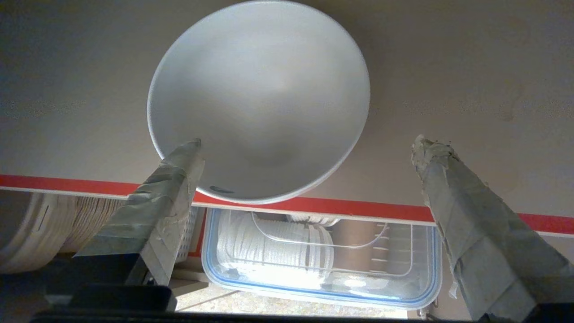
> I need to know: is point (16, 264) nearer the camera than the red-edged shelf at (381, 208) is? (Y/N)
N.
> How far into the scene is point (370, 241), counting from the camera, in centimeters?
Relative to the camera, point (370, 241) sits at a depth of 38.5 cm.
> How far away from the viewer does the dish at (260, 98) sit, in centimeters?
Looking through the camera, the dish at (260, 98) is about 20.6 cm away.
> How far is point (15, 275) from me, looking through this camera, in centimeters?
From the viewpoint of this photo, point (15, 275) is 31.8 cm away.
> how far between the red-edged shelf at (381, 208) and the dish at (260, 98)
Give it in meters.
The distance separating the red-edged shelf at (381, 208) and the dish at (260, 98) is roughly 0.111 m.
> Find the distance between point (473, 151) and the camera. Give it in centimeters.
In this image, the depth of point (473, 151) is roughly 19.4 cm.
